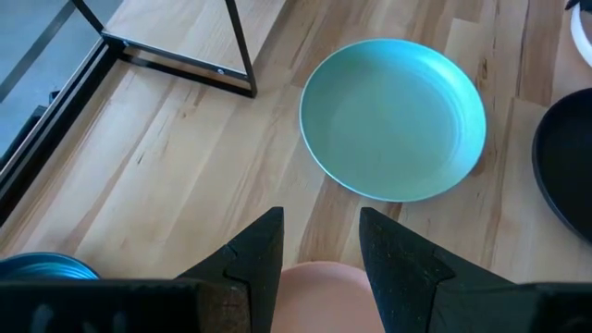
Operator: Given that the peach-pink plate at (326, 304) won't move, must the shelf board at (183, 27) go left or right to reach it? Return JSON.
Robot: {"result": "right"}
Operator: To reach the shelf board at (183, 27) in this image, which way should the peach-pink plate at (326, 304) go vertically? Return JSON.
Robot: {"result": "up"}
